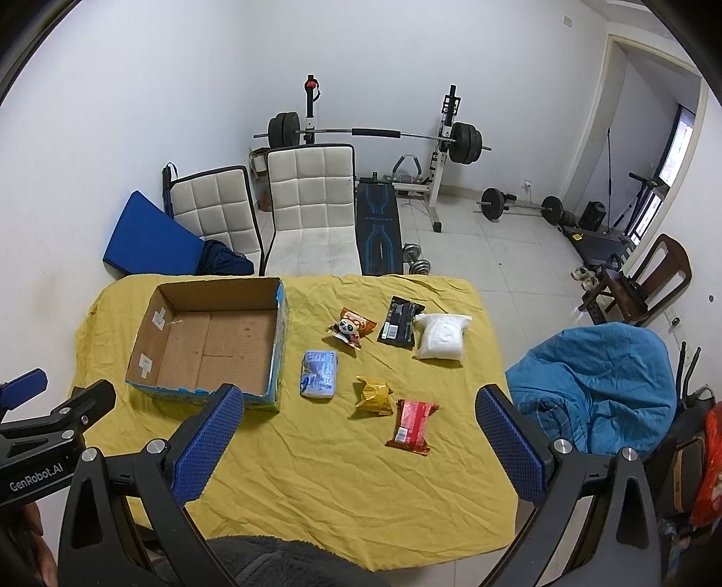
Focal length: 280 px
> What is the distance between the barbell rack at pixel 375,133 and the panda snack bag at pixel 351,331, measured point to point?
162.2 centimeters
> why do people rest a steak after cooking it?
resting lets the juices settle back into the meat so fewer run out when you cut it.
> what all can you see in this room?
there's a covered table with a cardboard box and some small packets, plus chairs, barbells, a blue bag-like heap and parts of a gripper.
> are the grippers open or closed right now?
they're open, with the blue pads spread apart.
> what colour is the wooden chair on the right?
dark brown
